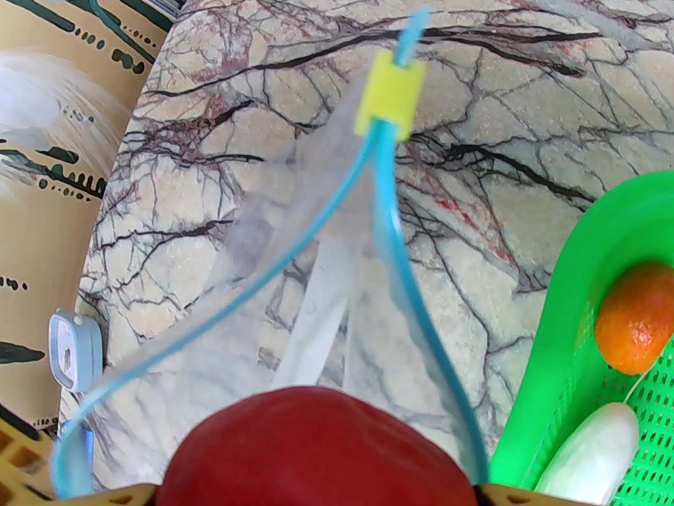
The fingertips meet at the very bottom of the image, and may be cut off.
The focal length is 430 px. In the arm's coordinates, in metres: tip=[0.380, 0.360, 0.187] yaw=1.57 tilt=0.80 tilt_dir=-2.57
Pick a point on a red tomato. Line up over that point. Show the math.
Red tomato: pixel (317, 486)
Where the gripper would land: (332, 481)
Offset right in the image ≈ 0.009 m, ignoring height (the point only appears left of the landing spot because of the viewpoint)
Offset up in the image ≈ 0.007 m
Image right, in the arm's axes = (cos(yaw), sin(yaw)) = (cos(1.57), sin(1.57)) = (0.001, 1.000)
Image up, in the arm's axes = (-sin(yaw), cos(yaw)) = (-1.000, 0.001)
Move = offset right × image right + offset up × image up = 0.009 × (0.001, 1.000) + 0.007 × (-1.000, 0.001) = (-0.007, 0.009) m
New position = tip + move = (0.380, 0.360) + (-0.007, 0.009) = (0.373, 0.369) m
Length of the move = √((-0.007)² + 0.009²) = 0.011 m
Lined up to begin with (within 0.02 m)? 0.011 < 0.02, so yes
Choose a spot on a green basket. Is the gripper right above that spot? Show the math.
Green basket: pixel (565, 295)
Where the gripper would land: (332, 481)
Offset right in the image ≈ 0.057 m
Offset up in the image ≈ 0.048 m
Image right, in the arm's axes = (cos(yaw), sin(yaw)) = (cos(1.57), sin(1.57)) = (0.001, 1.000)
Image up, in the arm's axes = (-sin(yaw), cos(yaw)) = (-1.000, 0.001)
Move = offset right × image right + offset up × image up = 0.057 × (0.001, 1.000) + 0.048 × (-1.000, 0.001) = (-0.048, 0.057) m
New position = tip + move = (0.380, 0.360) + (-0.048, 0.057) = (0.332, 0.417) m
Length of the move = √((-0.048)² + 0.057²) = 0.075 m
Lined up (within 0.02 m)? 0.075 ≥ 0.02, so no
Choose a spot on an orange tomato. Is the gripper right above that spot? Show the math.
Orange tomato: pixel (639, 317)
Where the gripper would land: (332, 481)
Offset right in the image ≈ 0.098 m
Offset up in the image ≈ 0.036 m
Image right, in the arm's axes = (cos(yaw), sin(yaw)) = (cos(1.57), sin(1.57)) = (0.001, 1.000)
Image up, in the arm's axes = (-sin(yaw), cos(yaw)) = (-1.000, 0.001)
Move = offset right × image right + offset up × image up = 0.098 × (0.001, 1.000) + 0.036 × (-1.000, 0.001) = (-0.036, 0.098) m
New position = tip + move = (0.380, 0.360) + (-0.036, 0.098) = (0.344, 0.458) m
Length of the move = √((-0.036)² + 0.098²) = 0.104 m
Lined up (within 0.02 m)? 0.104 ≥ 0.02, so no
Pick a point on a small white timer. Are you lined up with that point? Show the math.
Small white timer: pixel (71, 348)
Where the gripper would land: (332, 481)
Offset right in the image ≈ -0.417 m
Offset up in the image ≈ 0.019 m
Image right, in the arm's axes = (cos(yaw), sin(yaw)) = (cos(1.57), sin(1.57)) = (0.001, 1.000)
Image up, in the arm's axes = (-sin(yaw), cos(yaw)) = (-1.000, 0.001)
Move = offset right × image right + offset up × image up = -0.417 × (0.001, 1.000) + 0.019 × (-1.000, 0.001) = (-0.019, -0.417) m
New position = tip + move = (0.380, 0.360) + (-0.019, -0.417) = (0.361, -0.057) m
Length of the move = √((-0.019)² + (-0.417)²) = 0.417 m
Lined up (within 0.02 m)? 0.417 ≥ 0.02, so no
